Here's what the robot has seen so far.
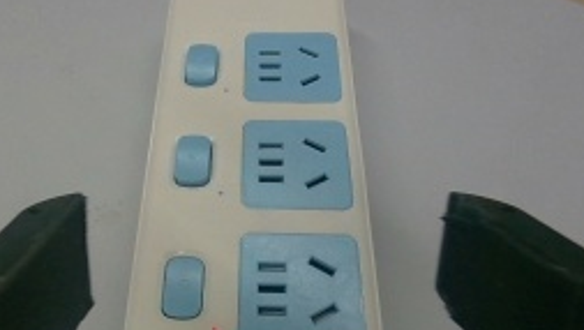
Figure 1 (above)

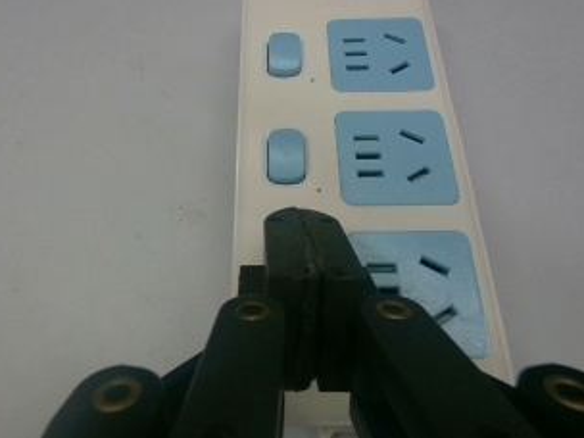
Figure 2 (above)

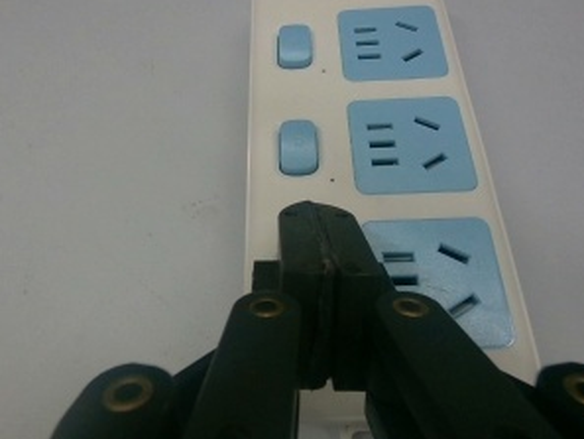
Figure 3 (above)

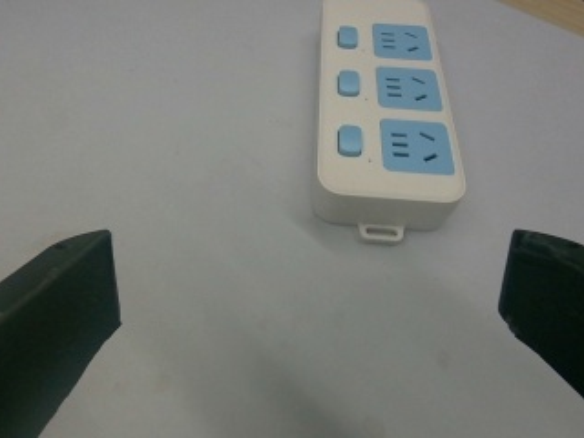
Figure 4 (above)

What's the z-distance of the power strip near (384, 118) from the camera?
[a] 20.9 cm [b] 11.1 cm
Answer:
[a]
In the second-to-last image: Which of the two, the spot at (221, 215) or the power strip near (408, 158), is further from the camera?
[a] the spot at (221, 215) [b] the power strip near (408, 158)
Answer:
[a]
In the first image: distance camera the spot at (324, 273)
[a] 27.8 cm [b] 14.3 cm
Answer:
[b]
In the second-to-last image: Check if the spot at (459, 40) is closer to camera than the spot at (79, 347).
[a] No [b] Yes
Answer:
[a]
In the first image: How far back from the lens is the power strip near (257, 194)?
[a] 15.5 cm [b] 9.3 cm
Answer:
[a]
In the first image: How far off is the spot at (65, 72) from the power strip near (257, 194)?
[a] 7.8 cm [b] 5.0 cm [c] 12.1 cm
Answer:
[c]
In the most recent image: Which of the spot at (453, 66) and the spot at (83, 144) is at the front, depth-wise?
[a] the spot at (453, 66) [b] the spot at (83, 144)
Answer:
[b]
